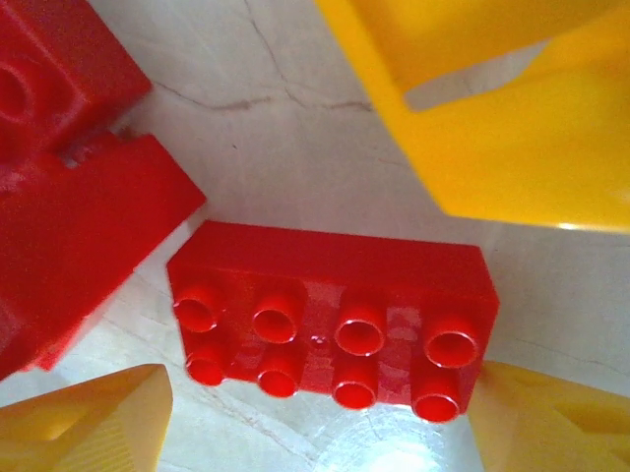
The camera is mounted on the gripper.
I want to touch the red eight-stud brick. How should I move, in my own frame?
Answer: Right 0.2 centimetres, up 2.2 centimetres, back 0.7 centimetres.
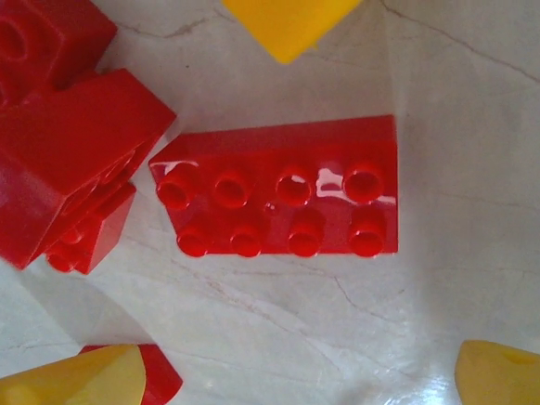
I want to touch the red eight-stud brick. How should I move, in my own frame?
Answer: Left 0.2 centimetres, up 3.9 centimetres, forward 1.3 centimetres.
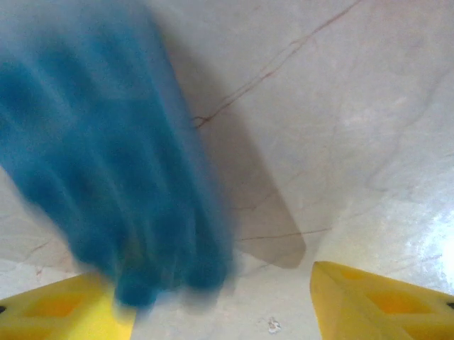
I want to touch the blurred blue brick at 106,163. How should I move, in my own frame?
Answer: Left 3.0 centimetres, up 4.4 centimetres, back 0.5 centimetres.
